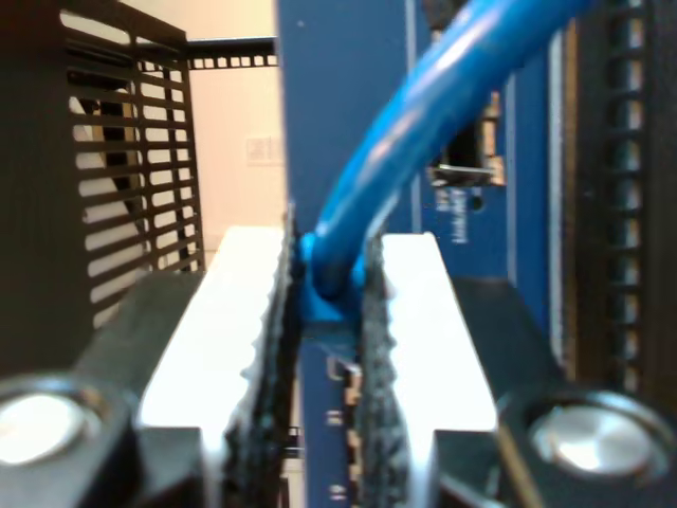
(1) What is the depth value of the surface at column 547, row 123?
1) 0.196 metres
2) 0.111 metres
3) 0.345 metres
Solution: 2) 0.111 metres
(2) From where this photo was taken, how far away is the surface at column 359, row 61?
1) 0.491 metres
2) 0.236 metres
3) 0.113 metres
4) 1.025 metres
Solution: 3) 0.113 metres
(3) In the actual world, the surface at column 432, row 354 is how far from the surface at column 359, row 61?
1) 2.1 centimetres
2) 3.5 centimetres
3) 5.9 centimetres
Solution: 3) 5.9 centimetres
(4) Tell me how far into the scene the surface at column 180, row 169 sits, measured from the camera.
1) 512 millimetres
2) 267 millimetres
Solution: 1) 512 millimetres
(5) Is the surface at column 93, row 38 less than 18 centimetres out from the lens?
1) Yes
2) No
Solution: 2) No
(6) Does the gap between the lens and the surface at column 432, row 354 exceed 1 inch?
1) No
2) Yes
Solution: 2) Yes
